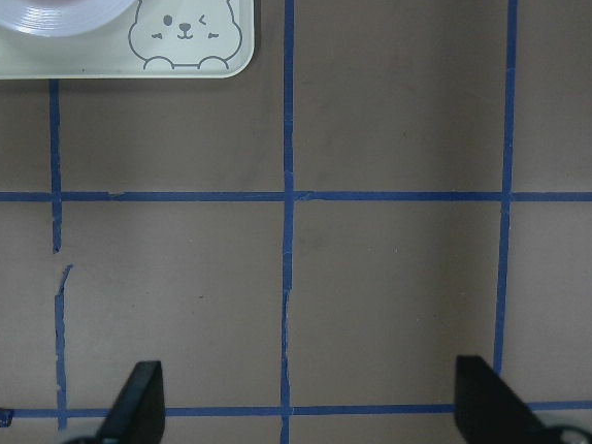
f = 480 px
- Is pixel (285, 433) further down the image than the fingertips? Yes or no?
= Yes.
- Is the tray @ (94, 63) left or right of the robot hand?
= left
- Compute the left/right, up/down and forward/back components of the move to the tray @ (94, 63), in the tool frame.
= 19.5cm left, 15.7cm up, 35.4cm forward.
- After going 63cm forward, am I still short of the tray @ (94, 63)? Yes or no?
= No.
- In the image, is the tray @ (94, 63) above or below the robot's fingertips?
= Above.
